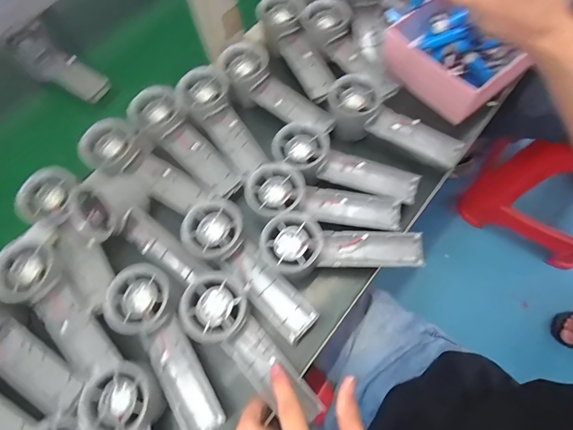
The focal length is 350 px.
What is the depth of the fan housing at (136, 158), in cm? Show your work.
Edges: (89, 128), (189, 210)
Actual size ≈ 14.3 cm
Size in the image = √((189 - 89)² + (210 - 128)²) = 129 px
Depth = focal length · actual size / size in the image = 350 · 14.3 / 129 = 38.8 cm
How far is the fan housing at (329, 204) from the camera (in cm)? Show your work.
Edges: (244, 187), (400, 203)
Actual size ≈ 16.3 cm
Size in the image = √((400 - 244)² + (203 - 187)²) = 157 px
Depth = focal length · actual size / size in the image = 350 · 16.3 / 157 = 36.3 cm
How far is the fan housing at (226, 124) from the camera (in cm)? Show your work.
Edges: (191, 69), (247, 177)
Actual size ≈ 14.5 cm
Size in the image = √((247 - 191)² + (177 - 69)²) = 122 px
Depth = focal length · actual size / size in the image = 350 · 14.5 / 122 = 41.6 cm
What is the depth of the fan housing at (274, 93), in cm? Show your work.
Edges: (237, 42), (327, 132)
Actual size ≈ 15.7 cm
Size in the image = √((327 - 237)² + (132 - 42)²) = 127 px
Depth = focal length · actual size / size in the image = 350 · 15.7 / 127 = 43.3 cm
